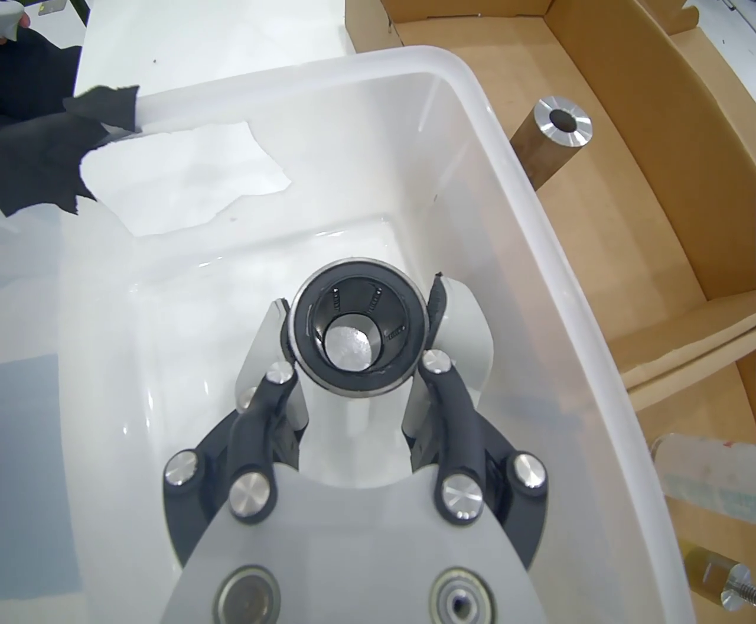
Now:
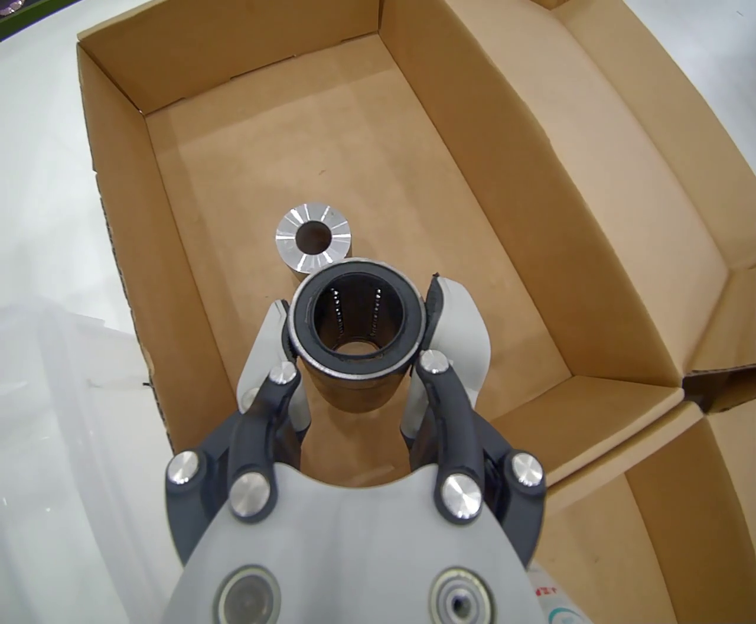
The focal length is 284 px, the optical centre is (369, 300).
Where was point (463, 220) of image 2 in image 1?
[621, 164]
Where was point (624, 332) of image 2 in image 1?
out of view
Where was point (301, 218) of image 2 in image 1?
[552, 105]
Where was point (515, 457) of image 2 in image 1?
on the gripper
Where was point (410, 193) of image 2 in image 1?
hidden
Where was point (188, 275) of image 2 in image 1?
hidden
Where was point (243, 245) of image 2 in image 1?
hidden
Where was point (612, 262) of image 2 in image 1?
out of view
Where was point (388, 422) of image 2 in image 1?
hidden
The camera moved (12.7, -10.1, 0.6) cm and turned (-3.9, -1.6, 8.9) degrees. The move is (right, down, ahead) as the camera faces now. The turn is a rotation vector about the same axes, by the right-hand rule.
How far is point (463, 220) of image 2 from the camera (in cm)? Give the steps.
Match in image 1: (621, 164)
Lens distortion: too large to triangulate
Depth by eye ≈ 19.4 cm
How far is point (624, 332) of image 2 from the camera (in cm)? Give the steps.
Match in image 1: out of view, so can't triangulate
Depth by eye ≈ 13.1 cm
